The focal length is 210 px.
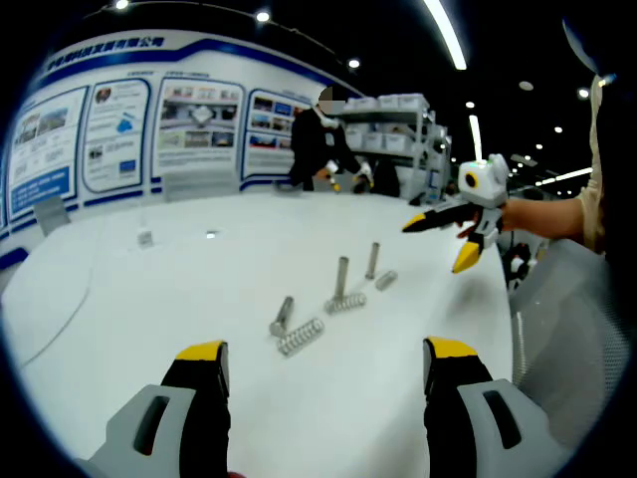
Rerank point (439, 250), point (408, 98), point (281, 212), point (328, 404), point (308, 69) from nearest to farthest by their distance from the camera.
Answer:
point (328, 404) → point (439, 250) → point (281, 212) → point (408, 98) → point (308, 69)

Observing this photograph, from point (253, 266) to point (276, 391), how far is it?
223mm

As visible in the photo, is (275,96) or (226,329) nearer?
(226,329)

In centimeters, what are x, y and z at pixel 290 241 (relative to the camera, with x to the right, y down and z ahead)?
(-6.7, -0.6, 44.9)

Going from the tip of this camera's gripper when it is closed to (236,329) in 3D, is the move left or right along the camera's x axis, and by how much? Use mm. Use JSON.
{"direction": "left", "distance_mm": 91}

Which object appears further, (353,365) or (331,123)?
(331,123)

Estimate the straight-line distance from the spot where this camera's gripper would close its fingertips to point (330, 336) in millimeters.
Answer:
93

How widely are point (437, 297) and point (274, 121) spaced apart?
254.1 centimetres

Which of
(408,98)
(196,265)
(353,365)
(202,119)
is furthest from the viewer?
(408,98)

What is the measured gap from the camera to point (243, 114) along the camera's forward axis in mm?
1864

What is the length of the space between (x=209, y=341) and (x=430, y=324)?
0.25 meters

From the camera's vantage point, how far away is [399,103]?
2.02 metres

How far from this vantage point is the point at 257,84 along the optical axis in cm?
180.9

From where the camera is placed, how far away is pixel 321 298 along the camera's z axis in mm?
265

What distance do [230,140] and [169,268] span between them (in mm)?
2086

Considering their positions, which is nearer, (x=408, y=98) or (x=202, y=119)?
(x=202, y=119)

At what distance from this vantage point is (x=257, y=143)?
6.976 ft

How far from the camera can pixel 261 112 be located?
78.81 inches

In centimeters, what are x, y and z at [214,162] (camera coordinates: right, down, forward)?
(-109.5, -83.3, 185.4)

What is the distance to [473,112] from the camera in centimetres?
287.4

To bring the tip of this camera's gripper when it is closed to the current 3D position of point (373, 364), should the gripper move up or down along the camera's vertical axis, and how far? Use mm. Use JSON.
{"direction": "down", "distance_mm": 52}

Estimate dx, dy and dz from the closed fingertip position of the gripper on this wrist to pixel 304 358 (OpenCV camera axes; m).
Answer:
(-0.019, 0.045, 0.054)

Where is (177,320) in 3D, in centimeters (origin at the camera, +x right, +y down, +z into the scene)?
(-15.9, 8.4, 18.3)

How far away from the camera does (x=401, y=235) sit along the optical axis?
592 millimetres

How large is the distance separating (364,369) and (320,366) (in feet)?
0.13

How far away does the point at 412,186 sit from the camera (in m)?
2.28

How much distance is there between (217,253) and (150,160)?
73.16 inches
